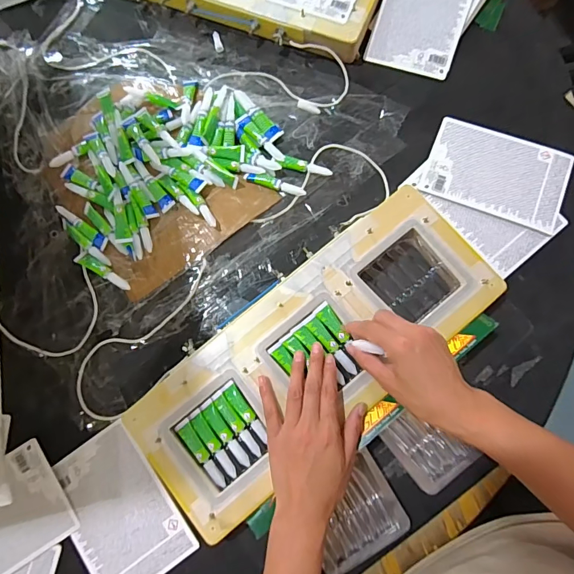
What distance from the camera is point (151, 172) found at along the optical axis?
527mm

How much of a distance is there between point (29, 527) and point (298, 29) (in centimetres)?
68.9

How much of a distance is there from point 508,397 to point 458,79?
16.29 inches

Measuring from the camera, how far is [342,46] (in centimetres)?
54.4

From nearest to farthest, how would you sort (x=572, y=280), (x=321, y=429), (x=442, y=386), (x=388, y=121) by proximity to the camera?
(x=442, y=386) → (x=321, y=429) → (x=572, y=280) → (x=388, y=121)

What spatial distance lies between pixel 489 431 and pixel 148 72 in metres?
0.606

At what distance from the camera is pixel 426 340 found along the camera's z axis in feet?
1.245

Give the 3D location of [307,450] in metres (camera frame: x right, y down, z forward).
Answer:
(0.020, 0.159, 0.398)

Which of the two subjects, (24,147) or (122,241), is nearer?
(122,241)

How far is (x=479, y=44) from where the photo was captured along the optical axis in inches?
22.06

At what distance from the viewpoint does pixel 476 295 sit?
0.461 metres

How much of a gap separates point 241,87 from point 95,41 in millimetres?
230

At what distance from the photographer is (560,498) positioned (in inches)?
12.99

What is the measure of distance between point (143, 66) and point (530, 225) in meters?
0.558

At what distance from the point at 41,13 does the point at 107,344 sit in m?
0.507

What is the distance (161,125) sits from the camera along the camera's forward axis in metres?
0.526

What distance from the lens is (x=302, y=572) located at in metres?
0.364

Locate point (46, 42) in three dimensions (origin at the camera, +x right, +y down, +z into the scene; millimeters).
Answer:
(-349, -354, 593)

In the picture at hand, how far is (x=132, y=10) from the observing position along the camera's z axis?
23.35 inches

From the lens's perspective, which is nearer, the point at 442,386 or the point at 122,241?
the point at 442,386

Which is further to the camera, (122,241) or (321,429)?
(122,241)

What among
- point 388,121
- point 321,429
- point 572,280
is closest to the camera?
point 321,429

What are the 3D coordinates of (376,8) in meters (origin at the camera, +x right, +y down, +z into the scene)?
(0.124, -0.384, 0.564)
